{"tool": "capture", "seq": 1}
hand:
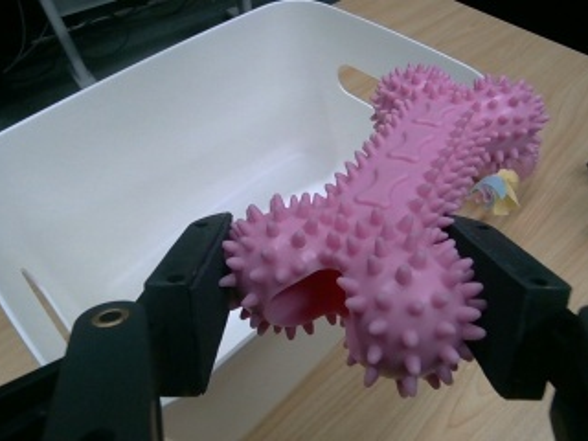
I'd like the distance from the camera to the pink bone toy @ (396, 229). About 76 mm from the camera.
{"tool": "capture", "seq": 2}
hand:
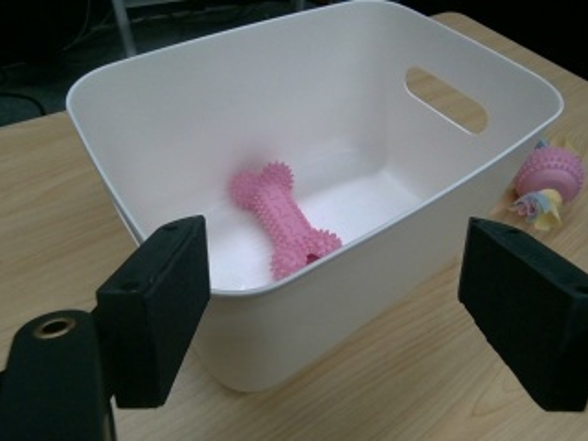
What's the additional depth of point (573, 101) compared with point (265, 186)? 173 mm, approximately.
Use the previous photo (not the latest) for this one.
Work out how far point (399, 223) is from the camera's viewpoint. 76 mm.
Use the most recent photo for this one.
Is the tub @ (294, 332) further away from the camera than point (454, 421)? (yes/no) no
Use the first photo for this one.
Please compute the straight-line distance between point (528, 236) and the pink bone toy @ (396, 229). About 320 mm apart.
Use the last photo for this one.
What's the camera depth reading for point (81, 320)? About 63 mm.
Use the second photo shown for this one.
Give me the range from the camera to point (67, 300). I'd say 296 mm.
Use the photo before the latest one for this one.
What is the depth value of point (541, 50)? Maybe 506 mm.
